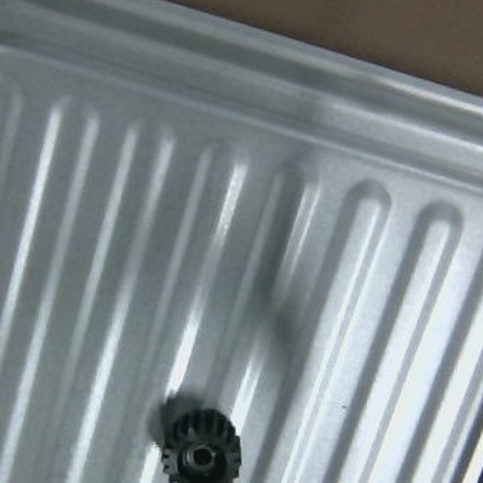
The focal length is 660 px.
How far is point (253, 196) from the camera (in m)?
0.178
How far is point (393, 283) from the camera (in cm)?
18.2
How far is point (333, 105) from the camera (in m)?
0.173
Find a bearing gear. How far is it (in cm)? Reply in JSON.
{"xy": [202, 459], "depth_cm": 18.2}
